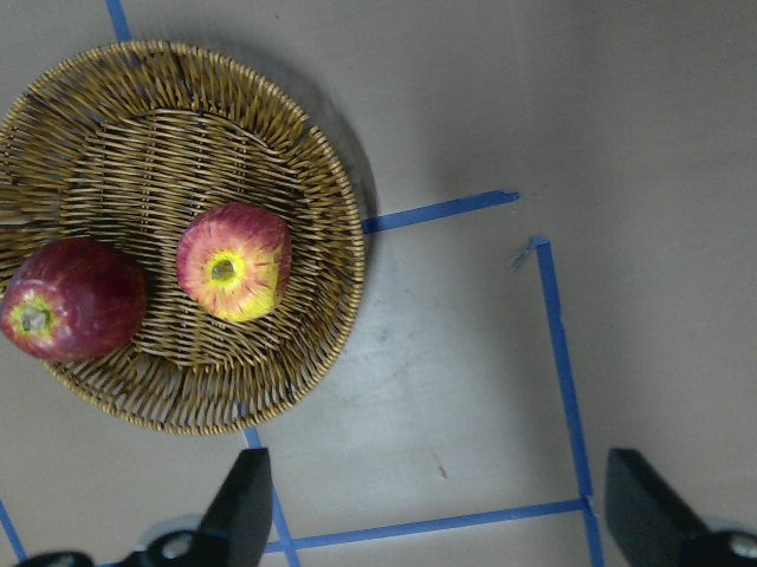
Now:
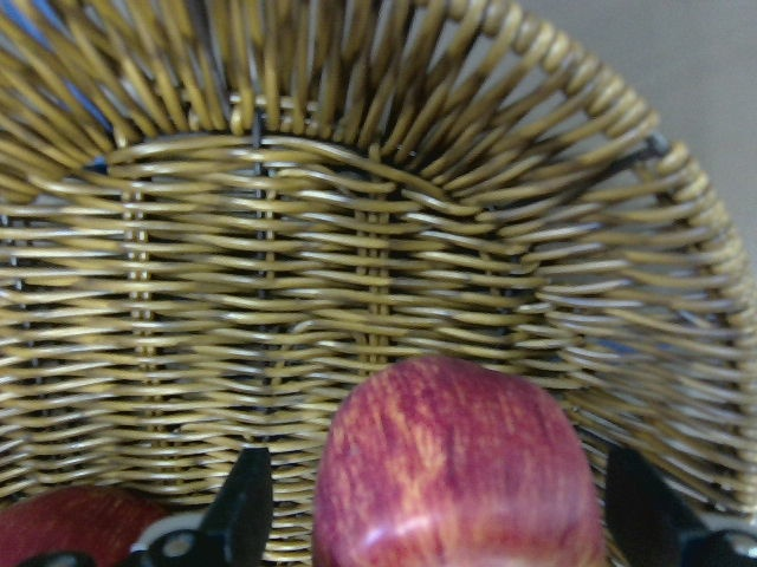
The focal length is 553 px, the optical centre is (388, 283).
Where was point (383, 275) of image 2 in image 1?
[243, 175]
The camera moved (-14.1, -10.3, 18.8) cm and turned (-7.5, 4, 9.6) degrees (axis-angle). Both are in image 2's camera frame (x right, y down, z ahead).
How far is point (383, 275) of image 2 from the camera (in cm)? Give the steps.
In image 1: (243, 175)
Lens distortion: small
Corrected for the turn = (243, 175) rotated by (7.5, -4, -9.6) degrees = (172, 125)
Disparity in x = 172 - 383 = -211 px
Pixels from centre = 172 - 388 = -216 px
Depth = (focal length · move right - pixels from centre · move ahead) / disparity = (553 · (-14.1) - (-216) · 18.8) / (-211) = (-7797.3 - (-4060.8)) / (-211) = -3736.5 / (-211) = 17.7 cm
